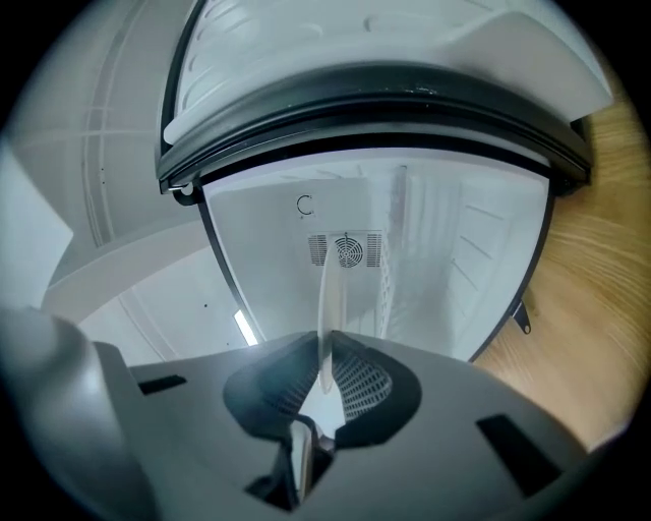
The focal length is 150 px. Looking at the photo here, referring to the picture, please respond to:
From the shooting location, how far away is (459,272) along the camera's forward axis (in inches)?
10.96

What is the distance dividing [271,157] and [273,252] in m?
0.21

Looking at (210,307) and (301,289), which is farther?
(210,307)

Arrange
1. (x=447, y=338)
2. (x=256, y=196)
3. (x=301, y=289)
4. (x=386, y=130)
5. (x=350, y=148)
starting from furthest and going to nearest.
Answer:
(x=301, y=289)
(x=447, y=338)
(x=256, y=196)
(x=350, y=148)
(x=386, y=130)

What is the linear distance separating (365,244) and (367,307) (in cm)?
18.9

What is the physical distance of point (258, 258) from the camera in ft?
0.86

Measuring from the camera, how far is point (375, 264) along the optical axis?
0.37 metres

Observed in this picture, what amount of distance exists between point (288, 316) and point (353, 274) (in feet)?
0.65

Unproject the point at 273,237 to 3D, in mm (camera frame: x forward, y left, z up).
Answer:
(302, 107, 42)

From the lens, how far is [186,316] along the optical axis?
1.83 m

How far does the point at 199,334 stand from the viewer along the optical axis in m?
2.01

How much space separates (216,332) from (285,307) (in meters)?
3.08

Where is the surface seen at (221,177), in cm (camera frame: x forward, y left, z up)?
(14.4, 11.9, 9.2)

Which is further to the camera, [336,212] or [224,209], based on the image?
[336,212]

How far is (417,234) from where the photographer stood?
31.9cm

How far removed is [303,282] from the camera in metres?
0.45

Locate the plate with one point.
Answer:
(331, 289)

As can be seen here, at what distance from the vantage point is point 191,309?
6.359ft
